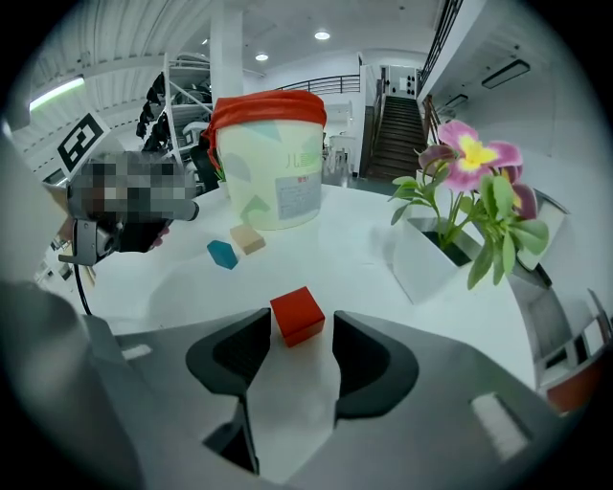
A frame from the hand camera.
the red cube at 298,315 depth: 10 centimeters
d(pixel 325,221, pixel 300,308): 17 centimeters
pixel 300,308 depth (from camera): 11 centimeters
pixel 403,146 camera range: 235 centimeters
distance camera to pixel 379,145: 252 centimeters
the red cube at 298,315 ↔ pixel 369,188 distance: 233 centimeters
